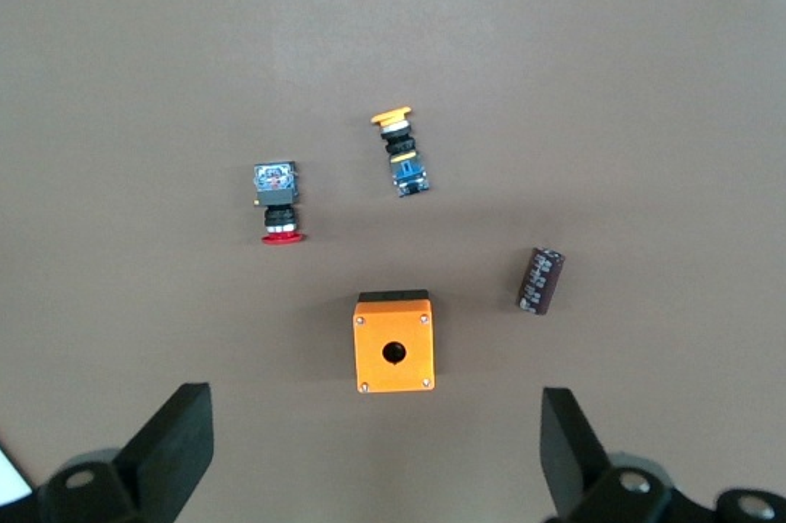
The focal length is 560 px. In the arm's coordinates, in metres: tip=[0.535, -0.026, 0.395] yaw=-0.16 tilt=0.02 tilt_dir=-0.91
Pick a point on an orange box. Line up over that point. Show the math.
Orange box: pixel (394, 350)
Going straight down, the gripper lands at: (398, 206)
Error right in the picture ≈ -0.005 m
Error up in the picture ≈ -0.130 m
Picture right, in the arm's axes = (cos(yaw), sin(yaw)) = (cos(-0.16), sin(-0.16)) = (0.987, -0.159)
Picture up, in the arm's axes = (-sin(yaw), cos(yaw)) = (0.159, 0.987)
Move = error right × picture right + error up × picture up = -0.005 × (0.987, -0.159) + (-0.130) × (0.159, 0.987) = (-0.026, -0.128) m
Target = tip + move = (0.535, -0.026) + (-0.026, -0.128) = (0.509, -0.154) m
Distance to move = √((-0.026)² + (-0.128)²) = 0.131 m
Lined up before the move (within 0.02 m)? 0.131 ≥ 0.02, so no
